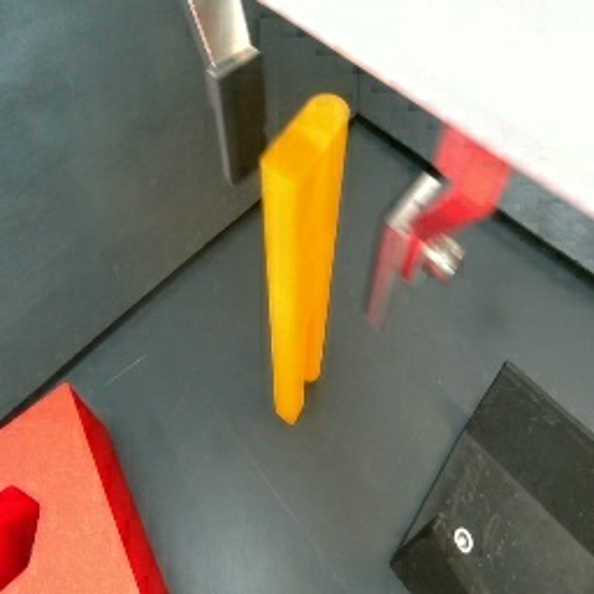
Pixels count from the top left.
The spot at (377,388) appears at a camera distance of 243 millimetres.
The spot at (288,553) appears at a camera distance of 199 millimetres.
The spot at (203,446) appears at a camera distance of 226 millimetres.
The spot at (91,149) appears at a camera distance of 246 millimetres.
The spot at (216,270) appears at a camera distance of 289 millimetres.
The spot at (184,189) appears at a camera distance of 280 millimetres.
